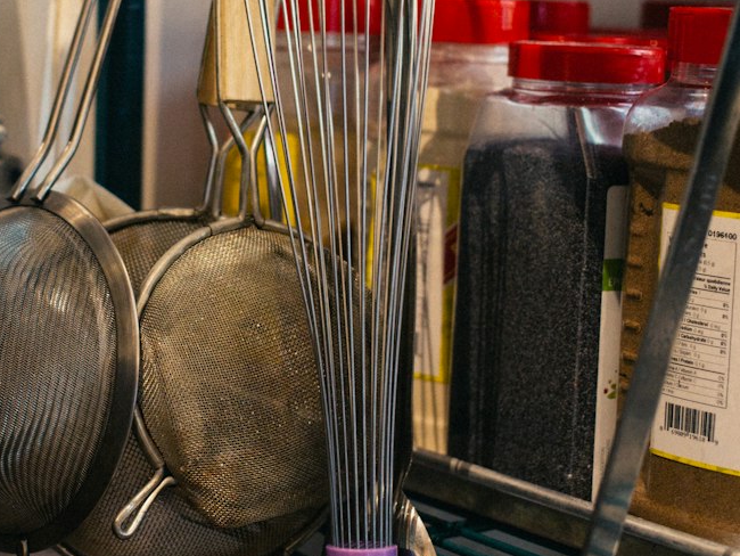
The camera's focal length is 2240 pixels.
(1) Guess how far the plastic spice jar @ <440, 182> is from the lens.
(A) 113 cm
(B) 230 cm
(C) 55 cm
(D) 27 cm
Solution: A
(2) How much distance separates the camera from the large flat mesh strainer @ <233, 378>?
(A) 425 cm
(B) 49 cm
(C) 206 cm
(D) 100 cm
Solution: D
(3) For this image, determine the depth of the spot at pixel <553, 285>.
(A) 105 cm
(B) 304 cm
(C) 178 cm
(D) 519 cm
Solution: A
